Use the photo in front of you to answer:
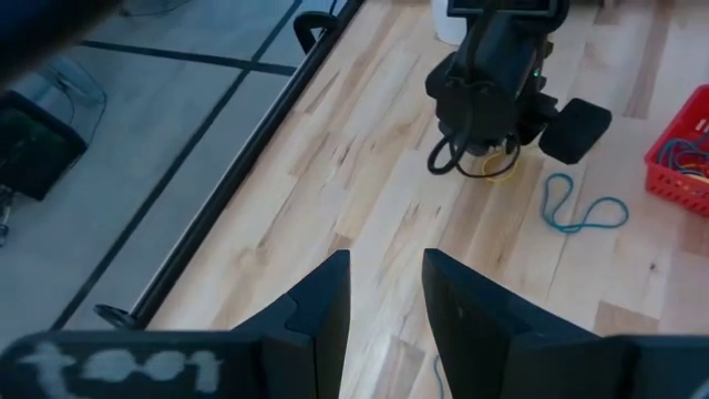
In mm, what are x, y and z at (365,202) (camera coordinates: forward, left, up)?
(480, -11, 1)

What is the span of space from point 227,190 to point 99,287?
5.599ft

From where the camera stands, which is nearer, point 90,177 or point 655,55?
point 655,55

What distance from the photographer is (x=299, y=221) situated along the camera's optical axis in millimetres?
498

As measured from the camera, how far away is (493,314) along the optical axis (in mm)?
67

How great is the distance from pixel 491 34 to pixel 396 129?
10.87 inches

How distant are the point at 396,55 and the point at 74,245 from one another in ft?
7.268

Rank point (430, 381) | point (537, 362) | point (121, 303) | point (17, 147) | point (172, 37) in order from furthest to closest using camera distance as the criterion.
point (172, 37)
point (17, 147)
point (121, 303)
point (430, 381)
point (537, 362)

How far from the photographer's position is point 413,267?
0.416 metres

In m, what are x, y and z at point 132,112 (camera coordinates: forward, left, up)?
(2.474, 1.562, 0.632)

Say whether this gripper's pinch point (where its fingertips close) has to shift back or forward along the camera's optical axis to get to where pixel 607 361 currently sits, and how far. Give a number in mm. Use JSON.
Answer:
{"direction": "back", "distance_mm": 69}

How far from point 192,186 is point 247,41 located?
118.1 centimetres

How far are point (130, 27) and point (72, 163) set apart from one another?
1486 mm

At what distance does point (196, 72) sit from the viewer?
247.3 centimetres

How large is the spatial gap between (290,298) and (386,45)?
62.8 cm

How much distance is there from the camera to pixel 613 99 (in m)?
0.442

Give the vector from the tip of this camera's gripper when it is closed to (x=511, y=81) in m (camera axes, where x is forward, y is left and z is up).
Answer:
(0.143, -0.099, 0.105)

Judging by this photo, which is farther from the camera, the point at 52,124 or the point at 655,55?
the point at 52,124

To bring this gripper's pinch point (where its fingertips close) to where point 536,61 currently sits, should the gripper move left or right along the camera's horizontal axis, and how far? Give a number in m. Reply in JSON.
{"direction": "right", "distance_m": 0.142}

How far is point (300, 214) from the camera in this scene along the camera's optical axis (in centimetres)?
50.2

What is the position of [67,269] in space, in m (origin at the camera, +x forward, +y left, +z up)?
(1.919, 1.569, -0.360)

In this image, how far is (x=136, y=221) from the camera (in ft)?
6.360

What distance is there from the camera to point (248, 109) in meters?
2.109

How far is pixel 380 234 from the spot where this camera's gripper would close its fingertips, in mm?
341

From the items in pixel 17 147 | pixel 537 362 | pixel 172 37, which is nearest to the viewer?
pixel 537 362

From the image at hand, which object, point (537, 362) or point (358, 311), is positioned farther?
point (358, 311)

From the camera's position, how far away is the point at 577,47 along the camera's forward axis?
497 millimetres
